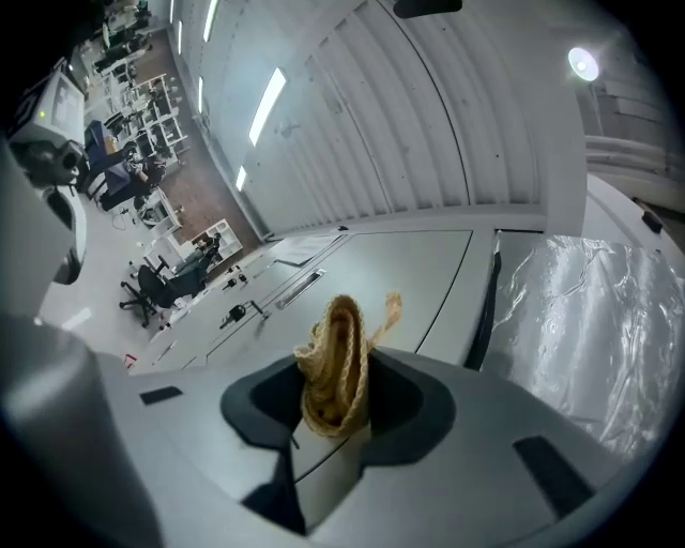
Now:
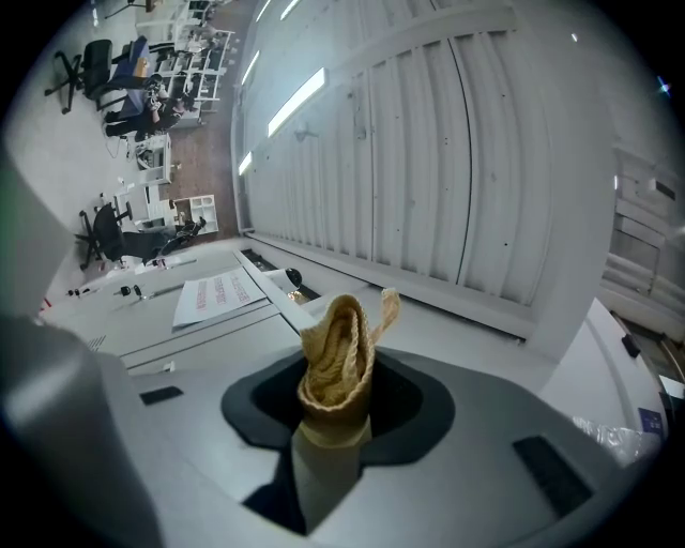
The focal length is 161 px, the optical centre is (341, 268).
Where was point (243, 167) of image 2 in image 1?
[240, 183]
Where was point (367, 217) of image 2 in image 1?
[372, 177]
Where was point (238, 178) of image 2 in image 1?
[239, 194]
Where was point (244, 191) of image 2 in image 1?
[250, 203]
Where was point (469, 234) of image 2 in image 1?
[464, 158]
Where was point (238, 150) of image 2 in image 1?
[227, 170]
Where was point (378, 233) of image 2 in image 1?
[387, 187]
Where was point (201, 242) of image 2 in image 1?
[232, 263]
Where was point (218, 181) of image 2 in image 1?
[223, 205]
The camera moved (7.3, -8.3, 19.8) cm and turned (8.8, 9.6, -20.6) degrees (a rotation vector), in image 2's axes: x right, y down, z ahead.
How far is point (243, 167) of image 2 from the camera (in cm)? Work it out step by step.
Match in image 1: (240, 183)
Lens distortion: too large to triangulate
Depth ≈ 284.8 cm
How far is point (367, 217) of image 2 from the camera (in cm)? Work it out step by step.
Match in image 1: (372, 177)
Lens distortion: too large to triangulate
Depth ≈ 137.1 cm
